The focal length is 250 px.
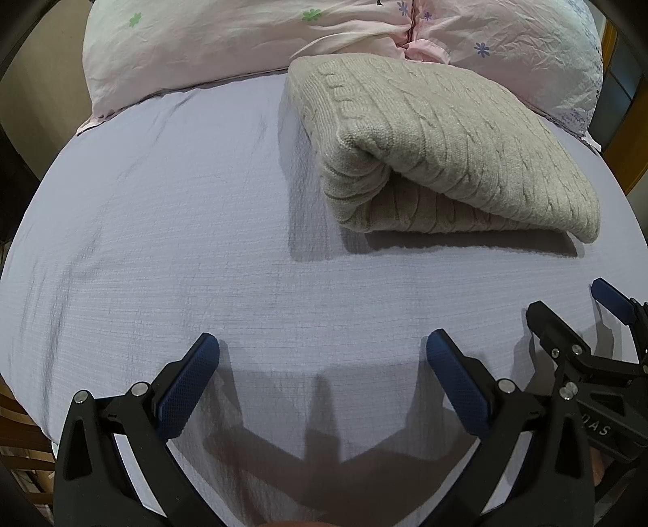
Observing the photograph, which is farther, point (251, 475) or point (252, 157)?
point (252, 157)

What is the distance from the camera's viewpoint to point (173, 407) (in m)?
0.068

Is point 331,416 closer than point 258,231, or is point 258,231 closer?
point 331,416

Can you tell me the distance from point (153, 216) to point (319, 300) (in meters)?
0.146

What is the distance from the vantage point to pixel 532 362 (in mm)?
126

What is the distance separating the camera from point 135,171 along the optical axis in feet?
0.583

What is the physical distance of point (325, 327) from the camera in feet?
0.451

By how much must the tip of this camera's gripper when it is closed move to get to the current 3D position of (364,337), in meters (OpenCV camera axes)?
(0.021, 0.004, 0.005)

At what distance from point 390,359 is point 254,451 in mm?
94

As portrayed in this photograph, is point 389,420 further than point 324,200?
No

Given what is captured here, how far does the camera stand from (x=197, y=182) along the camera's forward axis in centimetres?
17.2

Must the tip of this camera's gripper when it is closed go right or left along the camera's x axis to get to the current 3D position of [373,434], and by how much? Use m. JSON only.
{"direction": "right", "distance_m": 0.026}

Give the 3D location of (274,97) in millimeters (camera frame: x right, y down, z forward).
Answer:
(-54, -175, 213)

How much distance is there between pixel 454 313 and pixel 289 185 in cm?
14.0

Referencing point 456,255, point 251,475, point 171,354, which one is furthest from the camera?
point 456,255

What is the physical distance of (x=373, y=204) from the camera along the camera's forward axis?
138 mm

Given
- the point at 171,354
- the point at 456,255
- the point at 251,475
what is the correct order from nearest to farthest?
the point at 251,475, the point at 171,354, the point at 456,255

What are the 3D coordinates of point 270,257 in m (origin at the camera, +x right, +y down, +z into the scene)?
(-0.034, -0.007, 0.151)

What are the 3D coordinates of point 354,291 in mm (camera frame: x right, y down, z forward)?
(16, 13, 145)

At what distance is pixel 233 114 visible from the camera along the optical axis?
20.3 centimetres

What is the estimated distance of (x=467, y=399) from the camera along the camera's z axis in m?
0.074

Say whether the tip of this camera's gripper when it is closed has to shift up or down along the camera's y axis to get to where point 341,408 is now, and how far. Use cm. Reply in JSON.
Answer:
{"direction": "down", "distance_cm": 4.0}

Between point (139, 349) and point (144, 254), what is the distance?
6.8 centimetres

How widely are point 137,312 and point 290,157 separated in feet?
0.527

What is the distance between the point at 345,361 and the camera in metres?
0.131

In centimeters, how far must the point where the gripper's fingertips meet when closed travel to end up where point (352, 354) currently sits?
1.9

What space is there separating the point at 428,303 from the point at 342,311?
0.172 feet
